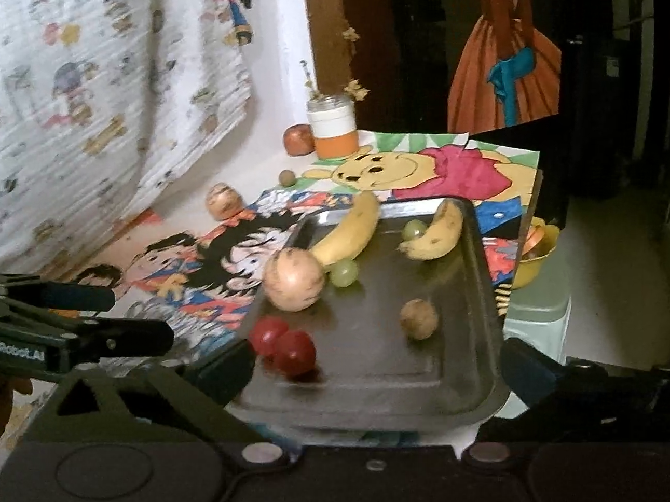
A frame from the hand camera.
Question: Between the jar and the reddish-brown round fruit located at (x=295, y=355), which one is actually bigger?
a) the jar
b) the reddish-brown round fruit
Answer: a

Question: What displacement of the jar located at (x=330, y=116), in camera-frame left/right, up/down and forward/back, would make it coincide with the metal tray located at (x=376, y=380)?
a) right: 7.9 cm, then down: 31.7 cm, then back: 38.0 cm
b) left: 7.9 cm, then up: 31.7 cm, then back: 38.0 cm
c) right: 7.9 cm, then up: 31.7 cm, then back: 38.0 cm
d) left: 7.9 cm, then down: 31.7 cm, then back: 38.0 cm
Answer: a

Question: If a person carried the jar to the reddish-brown round fruit located at (x=295, y=355), would they be moving it farther from the camera or closer to the camera?
a) closer
b) farther
Answer: a

